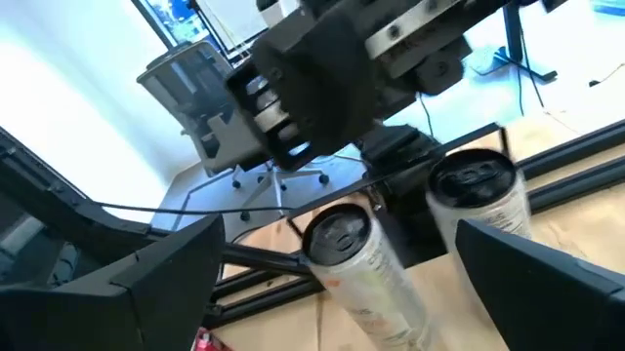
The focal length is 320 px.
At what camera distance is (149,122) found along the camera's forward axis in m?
3.236

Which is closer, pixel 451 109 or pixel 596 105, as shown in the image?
pixel 596 105

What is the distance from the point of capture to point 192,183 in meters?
3.121

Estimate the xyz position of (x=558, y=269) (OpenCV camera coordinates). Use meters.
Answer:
(0.054, 0.021, 0.069)

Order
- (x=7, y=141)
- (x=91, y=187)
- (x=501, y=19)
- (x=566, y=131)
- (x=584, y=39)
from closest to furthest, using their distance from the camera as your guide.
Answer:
(x=7, y=141) < (x=566, y=131) < (x=584, y=39) < (x=501, y=19) < (x=91, y=187)

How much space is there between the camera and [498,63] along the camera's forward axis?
2.115m

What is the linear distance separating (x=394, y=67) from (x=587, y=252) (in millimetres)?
317

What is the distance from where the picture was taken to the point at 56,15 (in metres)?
2.678

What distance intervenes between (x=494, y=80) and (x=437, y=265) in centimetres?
207.9

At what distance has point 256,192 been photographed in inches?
93.56

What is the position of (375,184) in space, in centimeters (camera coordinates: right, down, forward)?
(6.2, 1.1, 33.6)

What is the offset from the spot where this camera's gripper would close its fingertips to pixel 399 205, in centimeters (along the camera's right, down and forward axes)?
(8.4, 1.7, 25.3)

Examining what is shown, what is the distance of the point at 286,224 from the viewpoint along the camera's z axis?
23.59 inches

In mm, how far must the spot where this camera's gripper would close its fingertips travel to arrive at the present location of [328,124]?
55

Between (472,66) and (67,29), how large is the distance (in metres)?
3.377

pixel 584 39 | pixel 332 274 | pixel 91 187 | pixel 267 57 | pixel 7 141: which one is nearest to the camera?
pixel 267 57

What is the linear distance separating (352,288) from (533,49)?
2.545 metres

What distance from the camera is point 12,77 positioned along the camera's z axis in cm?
243.8

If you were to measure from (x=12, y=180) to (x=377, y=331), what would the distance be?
38.8 centimetres

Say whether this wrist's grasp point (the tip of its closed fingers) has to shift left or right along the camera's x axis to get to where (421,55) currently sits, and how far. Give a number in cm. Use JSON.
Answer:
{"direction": "right", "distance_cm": 4.1}

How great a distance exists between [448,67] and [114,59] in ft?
11.541

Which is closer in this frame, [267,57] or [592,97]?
[267,57]

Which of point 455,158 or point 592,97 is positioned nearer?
point 455,158

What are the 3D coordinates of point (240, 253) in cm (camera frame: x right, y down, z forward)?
(-9.9, 10.1, 40.7)

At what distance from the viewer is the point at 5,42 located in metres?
2.472

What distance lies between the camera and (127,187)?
301.9 centimetres

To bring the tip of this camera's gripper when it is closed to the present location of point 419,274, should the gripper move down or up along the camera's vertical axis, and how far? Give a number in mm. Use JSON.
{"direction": "down", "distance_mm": 91}
